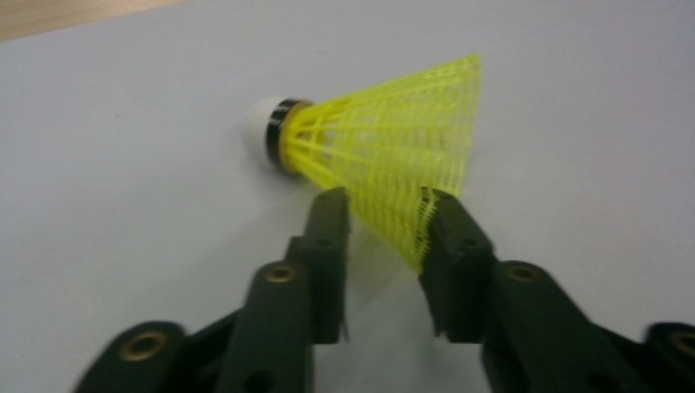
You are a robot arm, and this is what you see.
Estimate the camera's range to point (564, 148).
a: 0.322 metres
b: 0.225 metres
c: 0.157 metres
c
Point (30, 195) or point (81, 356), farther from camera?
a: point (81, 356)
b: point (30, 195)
b
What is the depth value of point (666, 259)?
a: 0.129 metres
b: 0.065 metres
a
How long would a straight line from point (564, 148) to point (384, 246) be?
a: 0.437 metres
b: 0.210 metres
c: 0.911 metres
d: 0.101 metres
d
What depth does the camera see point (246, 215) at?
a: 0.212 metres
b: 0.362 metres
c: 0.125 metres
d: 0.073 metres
c
